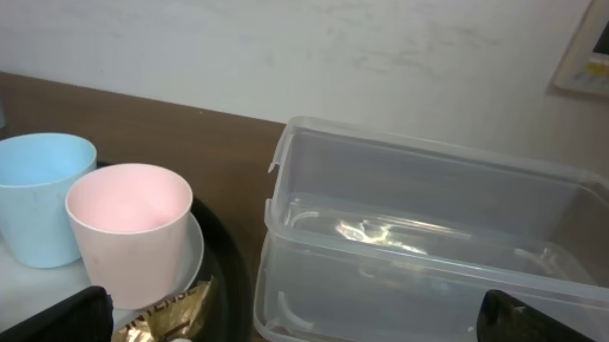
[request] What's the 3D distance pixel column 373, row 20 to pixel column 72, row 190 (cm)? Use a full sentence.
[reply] The Euclidean distance from pixel column 373, row 20 to pixel column 72, row 190 measures 45.9 cm.
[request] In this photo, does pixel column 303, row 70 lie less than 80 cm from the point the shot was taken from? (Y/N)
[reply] Y
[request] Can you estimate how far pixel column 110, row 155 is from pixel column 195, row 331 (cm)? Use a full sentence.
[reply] The 3D distance between pixel column 195, row 331 and pixel column 110, row 155 comes to 28.8 cm.
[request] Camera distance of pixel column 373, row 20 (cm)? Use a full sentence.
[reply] The camera's distance to pixel column 373, row 20 comes out to 55.0 cm.
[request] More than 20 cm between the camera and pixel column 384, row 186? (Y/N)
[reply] Y
